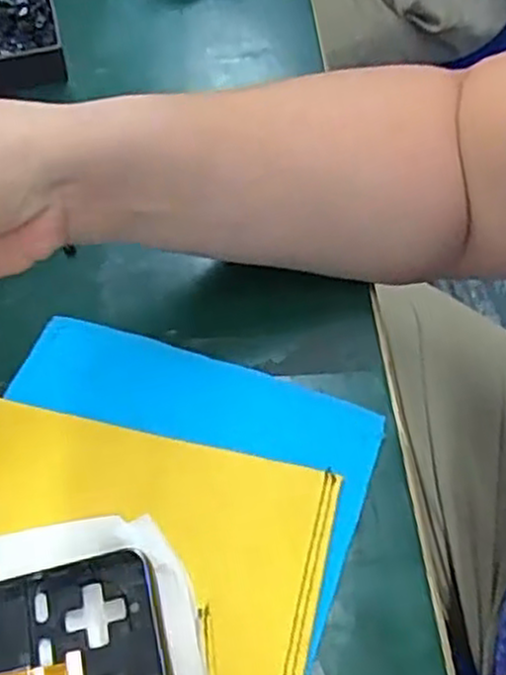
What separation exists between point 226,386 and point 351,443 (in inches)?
2.49

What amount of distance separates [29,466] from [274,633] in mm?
127

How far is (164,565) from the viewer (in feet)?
0.96

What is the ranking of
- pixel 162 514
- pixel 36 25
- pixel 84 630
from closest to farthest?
pixel 84 630, pixel 162 514, pixel 36 25

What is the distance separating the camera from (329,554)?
0.989ft

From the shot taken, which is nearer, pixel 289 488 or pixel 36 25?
pixel 289 488

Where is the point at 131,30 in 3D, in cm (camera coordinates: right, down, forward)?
(-8.7, -21.6, 52.9)

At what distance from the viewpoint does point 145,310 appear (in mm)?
377

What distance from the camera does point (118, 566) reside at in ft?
0.95

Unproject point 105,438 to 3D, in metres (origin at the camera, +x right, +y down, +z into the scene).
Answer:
(-0.067, 0.046, 0.332)

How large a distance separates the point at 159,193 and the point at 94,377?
0.10m

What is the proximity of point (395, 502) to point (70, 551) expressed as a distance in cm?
13.7

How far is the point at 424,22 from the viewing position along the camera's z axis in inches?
33.57

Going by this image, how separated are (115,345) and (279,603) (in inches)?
5.70

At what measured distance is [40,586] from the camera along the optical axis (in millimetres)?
287

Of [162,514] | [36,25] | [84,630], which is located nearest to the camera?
[84,630]

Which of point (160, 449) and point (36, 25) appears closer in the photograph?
point (160, 449)

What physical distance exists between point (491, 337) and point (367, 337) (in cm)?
18.7

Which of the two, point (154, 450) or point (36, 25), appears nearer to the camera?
point (154, 450)

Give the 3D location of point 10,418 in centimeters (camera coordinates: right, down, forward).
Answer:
(-11.2, 3.7, 33.7)

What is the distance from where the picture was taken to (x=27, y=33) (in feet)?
1.63

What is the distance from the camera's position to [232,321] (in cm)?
37.5

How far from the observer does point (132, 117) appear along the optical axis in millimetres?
301
